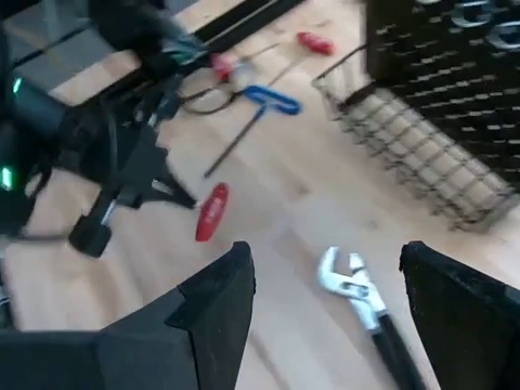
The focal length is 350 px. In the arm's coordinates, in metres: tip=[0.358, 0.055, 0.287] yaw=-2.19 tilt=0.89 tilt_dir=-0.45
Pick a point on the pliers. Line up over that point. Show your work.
Pliers: pixel (361, 298)
Going straight down, the gripper lands at: (366, 351)
Error right in the image ≈ -0.001 m
Error up in the image ≈ 0.052 m
Image right, in the arm's axes = (cos(yaw), sin(yaw)) = (cos(-2.19), sin(-2.19)) = (-0.580, -0.814)
Image up, in the arm's axes = (-sin(yaw), cos(yaw)) = (0.814, -0.580)
Move = error right · image right + error up · image up = -0.001 · (-0.580, -0.814) + 0.052 · (0.814, -0.580) = (0.043, -0.029) m
Goal = tip + move = (0.358, 0.055) + (0.043, -0.029) = (0.401, 0.026) m
Distance to move = √(0.043² + (-0.029)²) = 0.052 m
Already lined up (within 0.02 m)? 0.052 ≥ 0.02, so no
